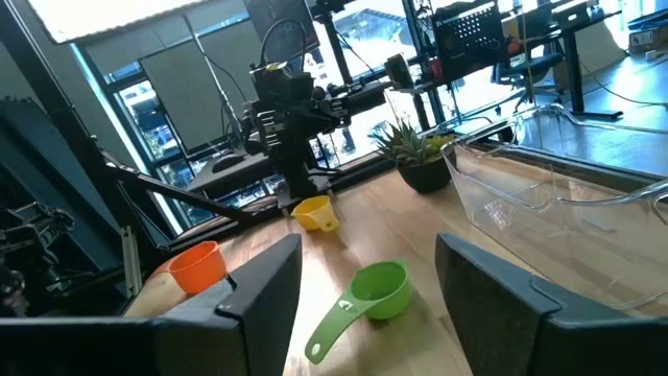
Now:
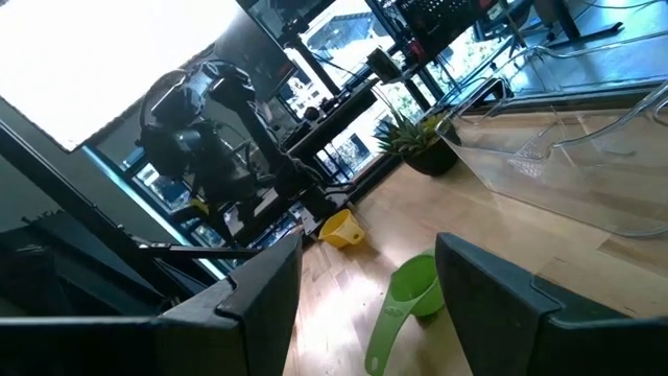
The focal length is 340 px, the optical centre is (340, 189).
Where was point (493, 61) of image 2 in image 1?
[499, 105]
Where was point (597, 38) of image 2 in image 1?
[597, 118]
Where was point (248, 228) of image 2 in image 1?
[219, 183]
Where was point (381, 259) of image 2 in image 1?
[347, 254]
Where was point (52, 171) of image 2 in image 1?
[39, 56]
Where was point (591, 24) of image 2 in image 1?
[595, 104]
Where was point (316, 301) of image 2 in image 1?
hidden
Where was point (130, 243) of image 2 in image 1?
[99, 157]
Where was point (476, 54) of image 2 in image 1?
[485, 94]
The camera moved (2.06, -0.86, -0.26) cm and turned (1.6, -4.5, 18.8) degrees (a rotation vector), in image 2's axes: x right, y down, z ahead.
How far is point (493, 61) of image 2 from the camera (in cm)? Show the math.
Match in image 1: (499, 105)
Lens distortion: small
Corrected for the turn = (499, 105) rotated by (-1.6, 4.5, -18.8) degrees = (495, 60)
Shift in x = 495 - 493 = 2 px, too small to triangulate
Estimated depth ~ 324.8 cm
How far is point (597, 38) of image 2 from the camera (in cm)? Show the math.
Match in image 1: (597, 118)
Lens distortion: small
Corrected for the turn = (597, 118) rotated by (-1.6, 4.5, -18.8) degrees = (600, 36)
Shift in x = 600 - 597 = 3 px, too small to triangulate
Estimated depth ~ 256.7 cm
